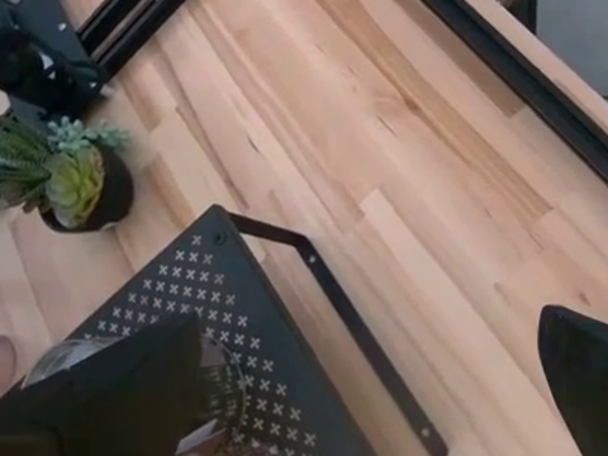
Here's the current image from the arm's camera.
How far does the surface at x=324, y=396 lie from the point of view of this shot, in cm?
approximately 27.0 centimetres
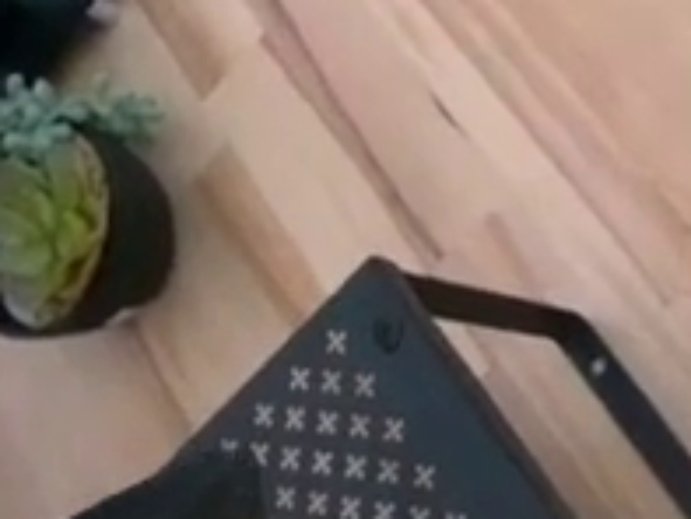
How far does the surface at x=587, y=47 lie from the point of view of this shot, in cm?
approximately 45.3 centimetres
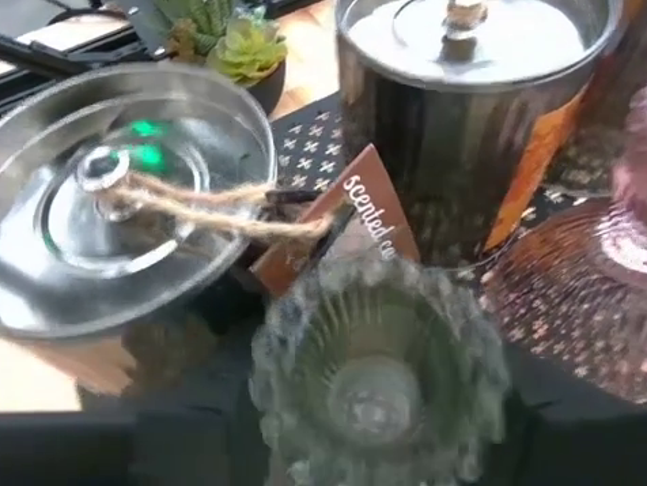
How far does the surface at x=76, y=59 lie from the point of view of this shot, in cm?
approximately 46.2 centimetres
